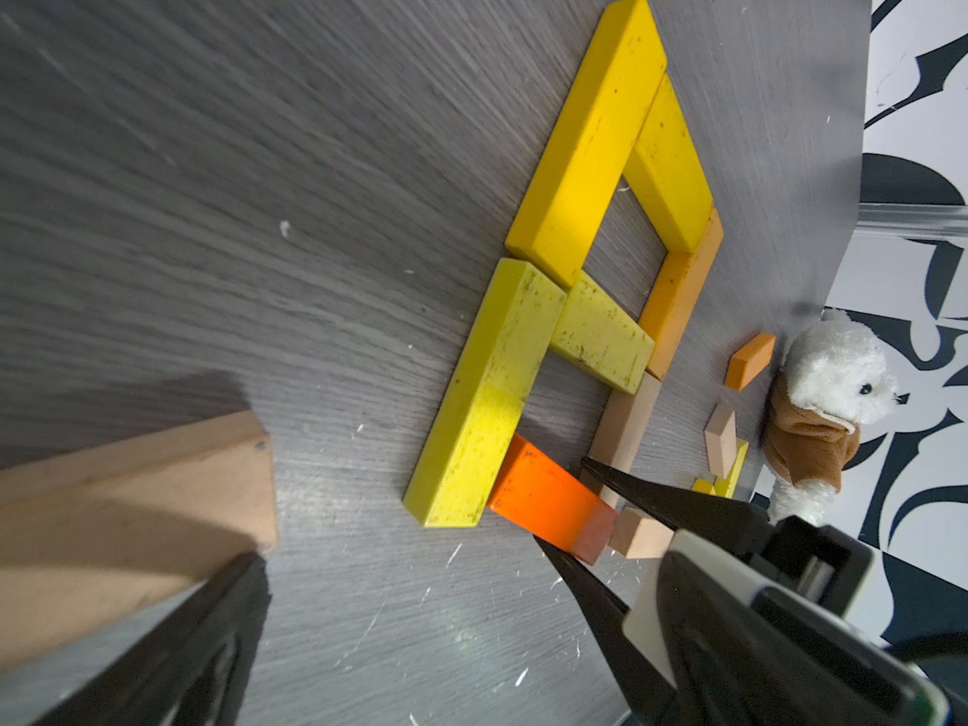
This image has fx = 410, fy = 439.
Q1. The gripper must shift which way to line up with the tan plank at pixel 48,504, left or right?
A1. left

